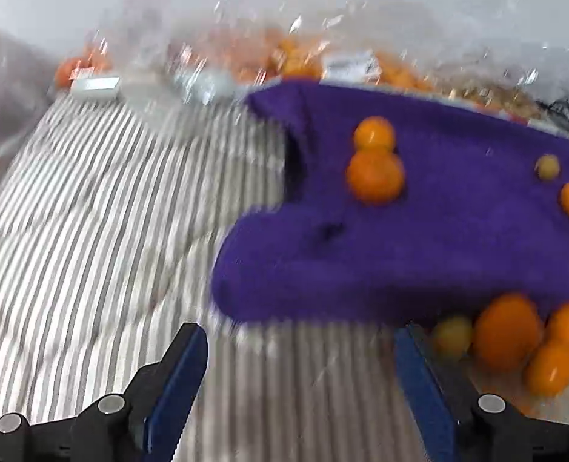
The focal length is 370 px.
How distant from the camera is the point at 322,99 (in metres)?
0.303

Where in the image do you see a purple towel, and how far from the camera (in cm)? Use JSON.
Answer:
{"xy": [452, 226], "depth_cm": 24.7}

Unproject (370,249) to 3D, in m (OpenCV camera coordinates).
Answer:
(0.053, 0.011, 0.225)

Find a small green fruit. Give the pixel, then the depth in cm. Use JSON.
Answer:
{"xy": [546, 166], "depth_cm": 29.4}

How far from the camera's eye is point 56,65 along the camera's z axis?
0.424m

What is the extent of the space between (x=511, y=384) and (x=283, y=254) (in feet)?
0.504

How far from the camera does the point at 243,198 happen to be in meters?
0.254

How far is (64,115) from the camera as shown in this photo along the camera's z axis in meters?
0.308

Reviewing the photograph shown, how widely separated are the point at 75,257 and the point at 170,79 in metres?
0.182

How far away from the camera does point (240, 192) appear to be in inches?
10.10

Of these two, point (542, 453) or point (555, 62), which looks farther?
point (555, 62)

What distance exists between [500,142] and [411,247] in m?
0.190

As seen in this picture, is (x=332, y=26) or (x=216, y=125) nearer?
(x=216, y=125)

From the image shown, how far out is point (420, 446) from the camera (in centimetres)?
15.2

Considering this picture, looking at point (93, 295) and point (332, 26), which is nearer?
point (93, 295)

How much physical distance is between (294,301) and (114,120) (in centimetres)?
24.4

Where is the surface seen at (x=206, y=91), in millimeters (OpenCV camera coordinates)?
(-69, -123, 308)

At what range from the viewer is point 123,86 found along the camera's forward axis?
1.010 ft

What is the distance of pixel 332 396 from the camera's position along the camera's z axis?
0.169 m
